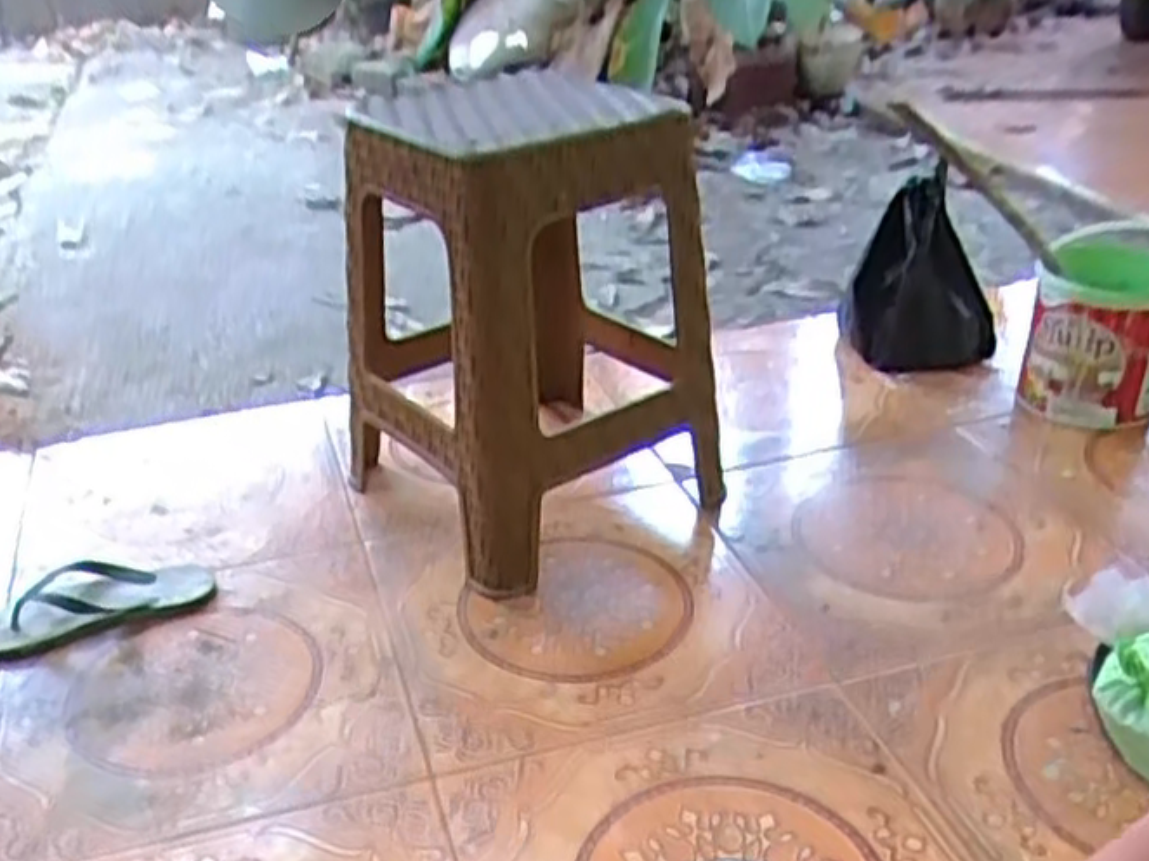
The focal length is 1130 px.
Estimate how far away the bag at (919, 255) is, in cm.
162.6
